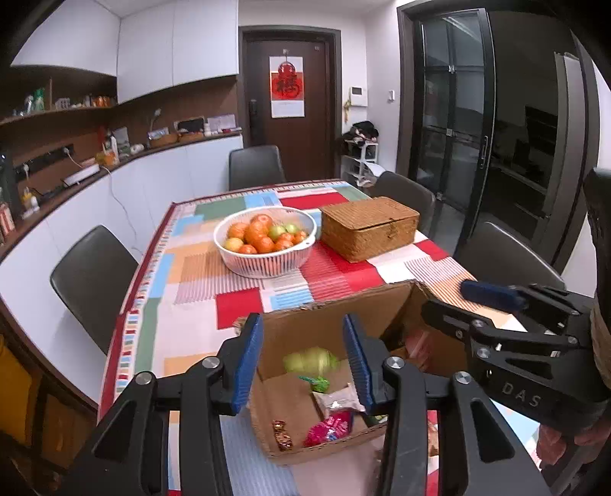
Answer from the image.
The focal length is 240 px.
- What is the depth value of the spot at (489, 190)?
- about 1.10 metres
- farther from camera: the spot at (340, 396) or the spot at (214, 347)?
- the spot at (214, 347)
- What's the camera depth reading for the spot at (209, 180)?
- about 1.71 metres
